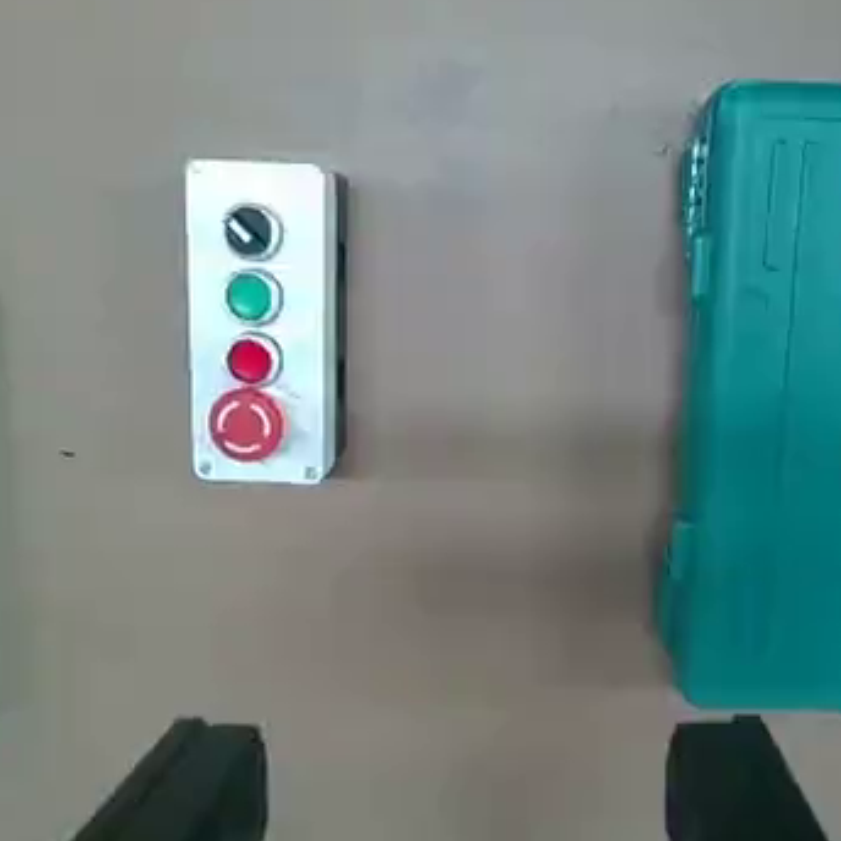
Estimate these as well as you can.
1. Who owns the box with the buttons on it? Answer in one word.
Unknown
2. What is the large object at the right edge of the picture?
A teal plastic case
3. I need the width of the round red emergency stop button at pixel (250, 424). No need to be exact.
39 mm
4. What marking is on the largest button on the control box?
It has white curved marks arranged in a ring.
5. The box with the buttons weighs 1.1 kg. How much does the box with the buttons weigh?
The box with the buttons weighs 1.1 kg.
6. Depth to the oblong white-grey metal button box at pixel (211, 311), please. No need to be exact.
495 mm
